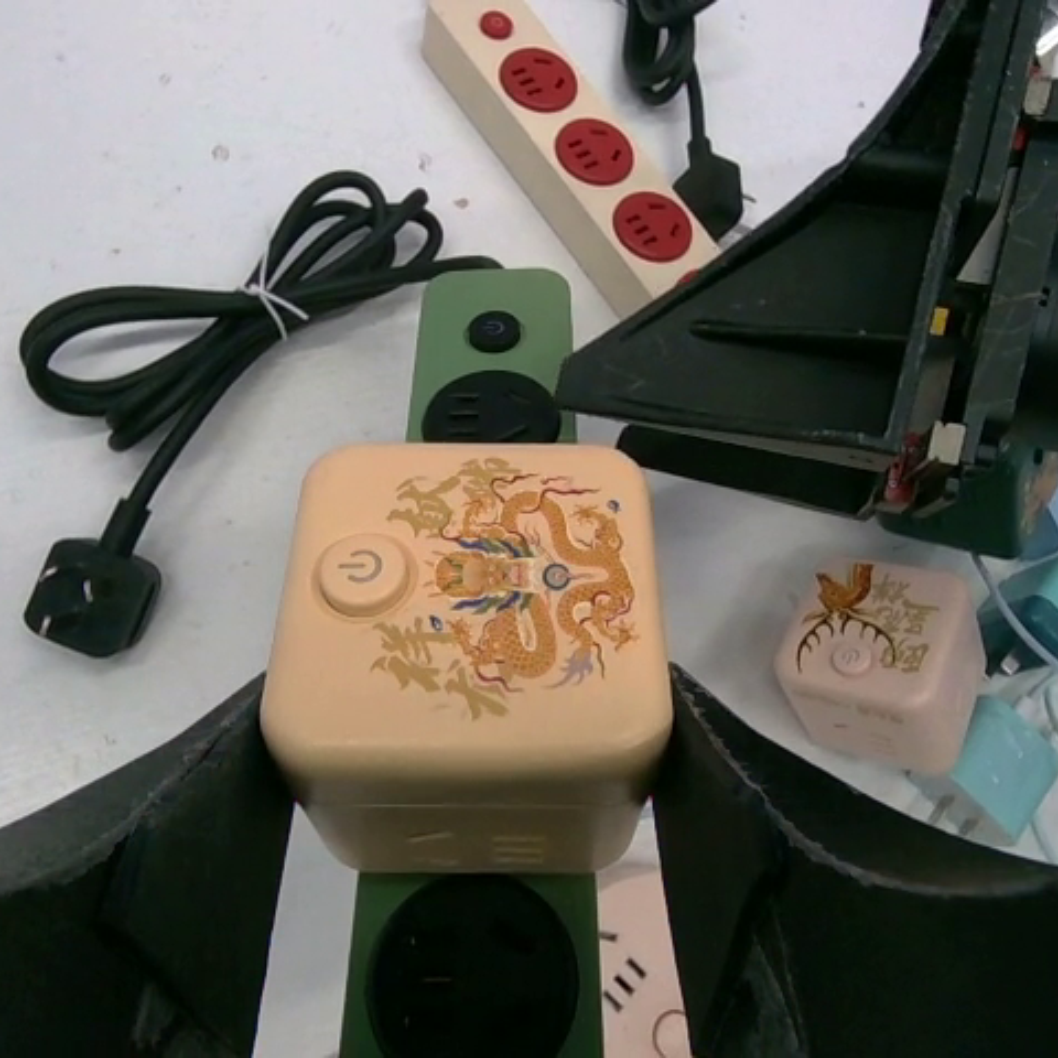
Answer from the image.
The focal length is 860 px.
**Quick check: width of the plug at pixel (713, 186) in centimetres?**
approx. 3.0 centimeters

